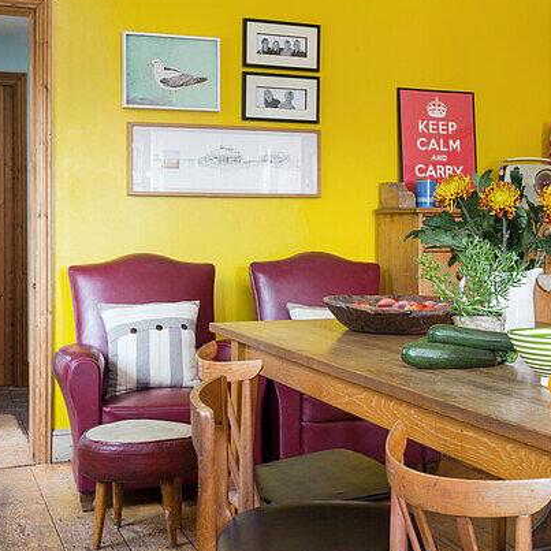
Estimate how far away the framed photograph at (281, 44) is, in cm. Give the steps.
Edges: (243, 42), (319, 47)
True span ~ 39.3 cm
Span in pixels = sqrt((319 - 243)**2 + (47 - 42)**2) = 76 px
Focal length ~ 970 px
Distance = focal length * true span / span in pixels = 970 * 39.3 / 76 = 501.6 cm
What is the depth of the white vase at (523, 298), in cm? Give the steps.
Edges: (528, 270), (521, 328)
True span ~ 13.7 cm
Span in pixels = sqrt((528 - 521)**2 + (328 - 270)**2) = 58 px
Distance = focal length * true span / span in pixels = 970 * 13.7 / 58 = 229.1 cm
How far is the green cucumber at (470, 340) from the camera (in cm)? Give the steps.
Edges: (426, 333), (513, 346)
True span ~ 18.0 cm
Span in pixels = sqrt((513 - 426)**2 + (346 - 333)**2) = 88 px
Distance = focal length * true span / span in pixels = 970 * 18.0 / 88 = 198.4 cm
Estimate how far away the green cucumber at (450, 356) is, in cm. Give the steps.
Edges: (401, 349), (499, 362)
True span ~ 19.8 cm
Span in pixels = sqrt((499 - 401)**2 + (362 - 349)**2) = 99 px
Distance = focal length * true span / span in pixels = 970 * 19.8 / 99 = 194.0 cm
